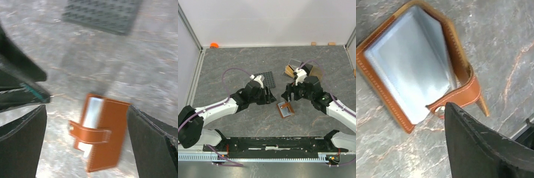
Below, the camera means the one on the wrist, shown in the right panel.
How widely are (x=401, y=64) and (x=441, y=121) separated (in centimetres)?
9.6

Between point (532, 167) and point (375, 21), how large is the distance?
19.3 cm

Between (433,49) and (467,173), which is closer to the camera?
(467,173)

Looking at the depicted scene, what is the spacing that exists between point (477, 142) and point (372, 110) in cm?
16.8

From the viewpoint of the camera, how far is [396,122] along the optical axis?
0.882ft

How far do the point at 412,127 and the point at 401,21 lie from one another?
0.106 m

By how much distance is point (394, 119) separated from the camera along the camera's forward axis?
0.873 feet

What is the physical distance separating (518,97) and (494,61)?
0.302ft

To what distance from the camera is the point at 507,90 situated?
1.338 feet

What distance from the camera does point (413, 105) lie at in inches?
10.62

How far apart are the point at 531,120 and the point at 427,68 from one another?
26.6 cm

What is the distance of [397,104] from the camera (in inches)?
10.05

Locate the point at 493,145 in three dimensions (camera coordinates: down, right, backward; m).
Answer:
(0.018, 0.015, -0.093)

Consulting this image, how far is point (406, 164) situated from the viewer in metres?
0.290

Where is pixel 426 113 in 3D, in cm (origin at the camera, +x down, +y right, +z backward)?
(2.5, -2.0, -28.7)

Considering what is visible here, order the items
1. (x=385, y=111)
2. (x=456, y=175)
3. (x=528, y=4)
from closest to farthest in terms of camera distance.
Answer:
(x=456, y=175) → (x=385, y=111) → (x=528, y=4)

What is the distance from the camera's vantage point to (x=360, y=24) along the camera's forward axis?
21.9 centimetres

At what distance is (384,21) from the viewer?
9.25 inches

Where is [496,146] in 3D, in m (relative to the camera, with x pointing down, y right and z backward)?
(0.018, 0.016, -0.092)

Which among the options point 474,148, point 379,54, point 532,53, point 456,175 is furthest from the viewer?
point 532,53

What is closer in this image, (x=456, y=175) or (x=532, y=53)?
(x=456, y=175)

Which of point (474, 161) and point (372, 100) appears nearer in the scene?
point (474, 161)

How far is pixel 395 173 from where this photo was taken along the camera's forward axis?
0.922ft
